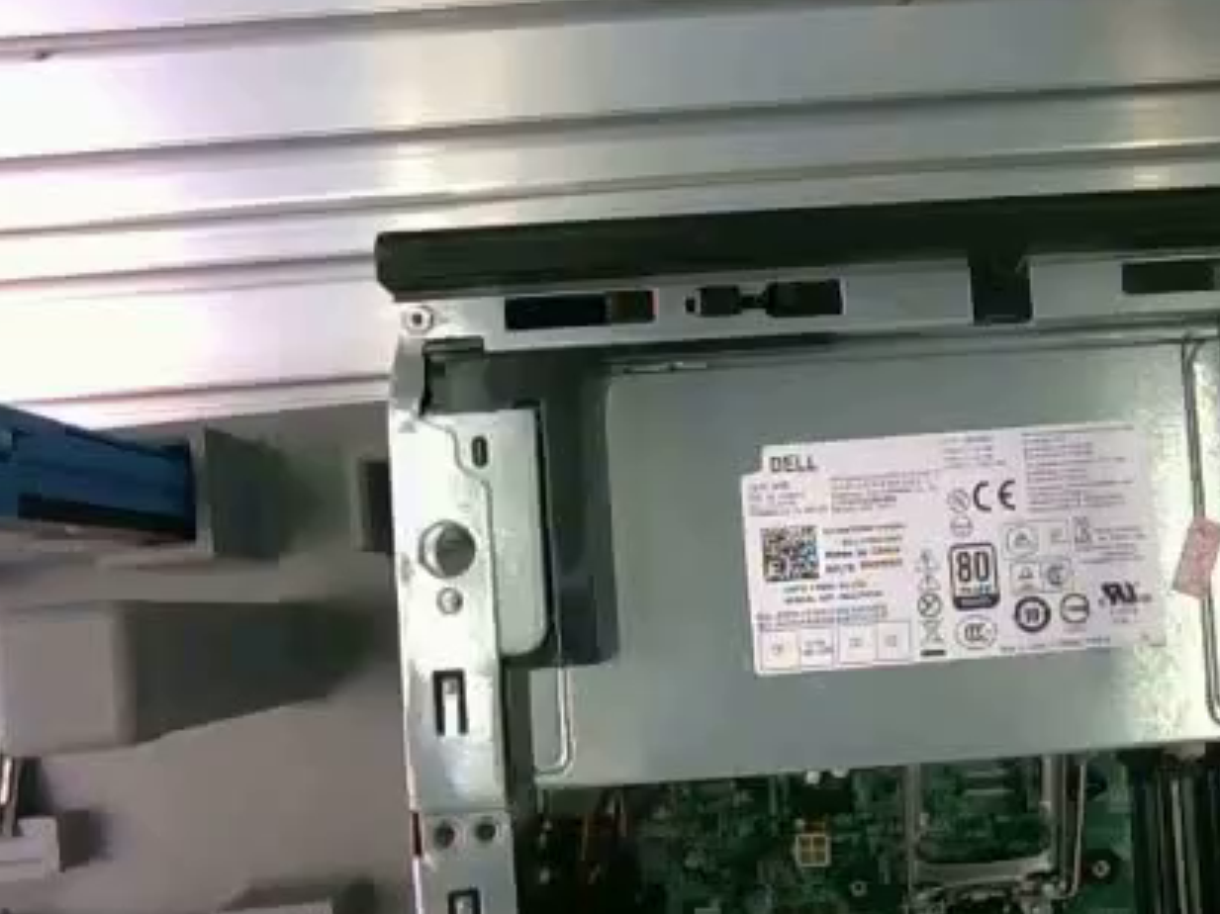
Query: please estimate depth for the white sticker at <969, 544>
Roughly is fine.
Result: The depth is 22 centimetres.
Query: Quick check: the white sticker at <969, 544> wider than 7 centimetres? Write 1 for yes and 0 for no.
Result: 0
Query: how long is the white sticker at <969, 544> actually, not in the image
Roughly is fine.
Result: close to 8 centimetres
